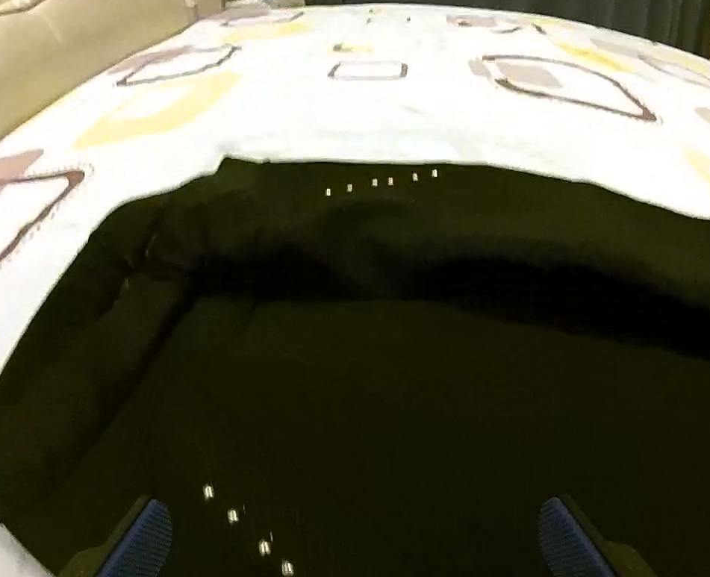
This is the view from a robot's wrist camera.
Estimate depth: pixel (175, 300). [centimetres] 23.9 centimetres.
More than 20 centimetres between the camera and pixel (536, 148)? Yes.
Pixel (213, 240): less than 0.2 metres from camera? No.
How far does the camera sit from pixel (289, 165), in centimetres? 36.4 centimetres.
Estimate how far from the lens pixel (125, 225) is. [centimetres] 25.2 centimetres.
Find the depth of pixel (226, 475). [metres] 0.164 metres.
